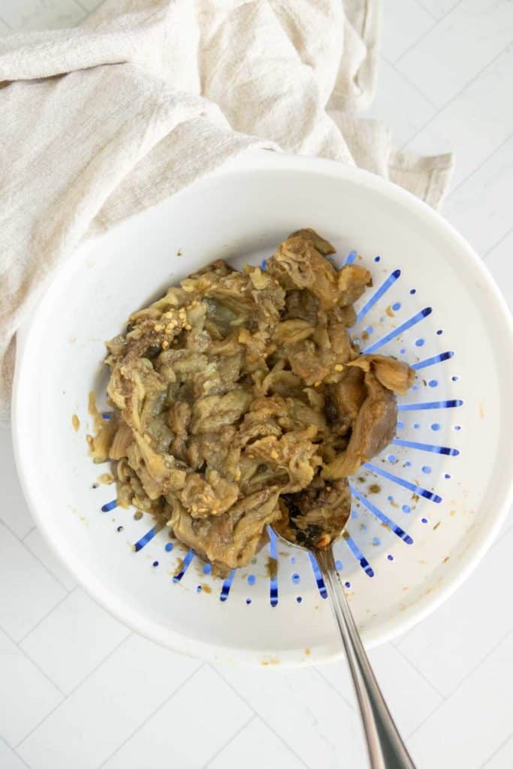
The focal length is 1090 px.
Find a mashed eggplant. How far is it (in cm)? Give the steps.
Position in the image: (249, 402)
Endpoints: (169, 524), (332, 248)
Span in pixels = √((332 - 169)² + (524 - 248)²) = 321 px
True span ≈ 16.0 cm
Distance from the camera = focal length · true span / span in pixels = 1090 · 16.0 / 321 = 54.3 cm
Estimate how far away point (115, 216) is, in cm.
50.5
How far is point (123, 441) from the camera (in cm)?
54.3
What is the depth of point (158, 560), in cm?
54.6
